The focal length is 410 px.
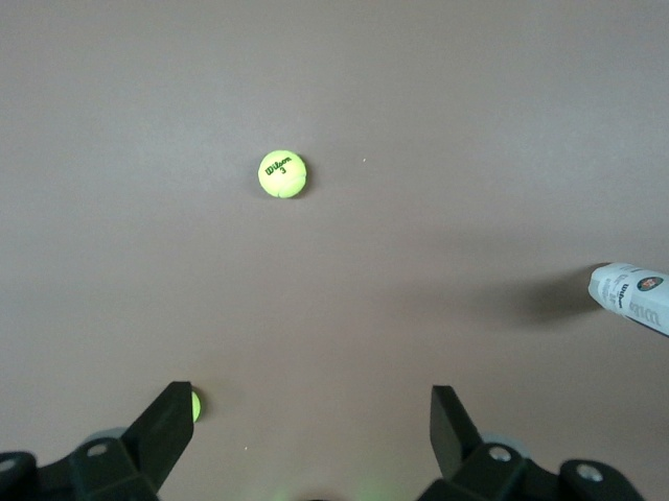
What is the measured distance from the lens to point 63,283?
670 millimetres

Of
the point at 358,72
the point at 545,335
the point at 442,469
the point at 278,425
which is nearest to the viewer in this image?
the point at 442,469

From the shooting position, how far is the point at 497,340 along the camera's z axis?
65.6cm

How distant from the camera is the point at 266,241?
645 millimetres

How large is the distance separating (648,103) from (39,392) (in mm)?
1091

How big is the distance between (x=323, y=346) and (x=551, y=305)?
1.222 ft

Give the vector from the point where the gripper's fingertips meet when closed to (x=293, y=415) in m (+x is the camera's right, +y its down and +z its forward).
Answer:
(-0.066, 0.214, 0.528)

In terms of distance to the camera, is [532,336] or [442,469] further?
[532,336]

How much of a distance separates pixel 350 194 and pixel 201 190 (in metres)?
0.235

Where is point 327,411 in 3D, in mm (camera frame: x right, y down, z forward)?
(-17, 267, 688)

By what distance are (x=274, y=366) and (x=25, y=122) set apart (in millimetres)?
553

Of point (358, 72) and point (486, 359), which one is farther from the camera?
point (486, 359)

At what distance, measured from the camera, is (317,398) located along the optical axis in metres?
0.685

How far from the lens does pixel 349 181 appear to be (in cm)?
62.5

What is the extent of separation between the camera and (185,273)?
0.659 m

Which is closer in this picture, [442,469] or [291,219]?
[442,469]

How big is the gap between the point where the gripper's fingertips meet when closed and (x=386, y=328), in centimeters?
50.7

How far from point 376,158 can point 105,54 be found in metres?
0.441

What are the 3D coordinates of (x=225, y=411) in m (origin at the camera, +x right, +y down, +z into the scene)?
(-0.194, 0.271, 0.696)

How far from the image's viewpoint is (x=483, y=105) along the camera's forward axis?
599mm

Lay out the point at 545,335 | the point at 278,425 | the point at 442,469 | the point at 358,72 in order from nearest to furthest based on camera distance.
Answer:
the point at 442,469 < the point at 358,72 < the point at 545,335 < the point at 278,425

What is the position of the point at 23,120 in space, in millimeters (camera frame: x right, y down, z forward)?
(-492, -211, 630)

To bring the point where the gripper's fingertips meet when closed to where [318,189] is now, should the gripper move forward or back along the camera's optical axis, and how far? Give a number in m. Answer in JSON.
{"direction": "forward", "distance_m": 0.465}

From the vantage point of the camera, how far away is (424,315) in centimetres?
65.4

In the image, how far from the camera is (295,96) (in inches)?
23.91

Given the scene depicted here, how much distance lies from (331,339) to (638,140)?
55.7cm

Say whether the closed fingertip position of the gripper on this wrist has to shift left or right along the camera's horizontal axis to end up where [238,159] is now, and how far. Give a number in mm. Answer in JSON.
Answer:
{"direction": "left", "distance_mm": 143}
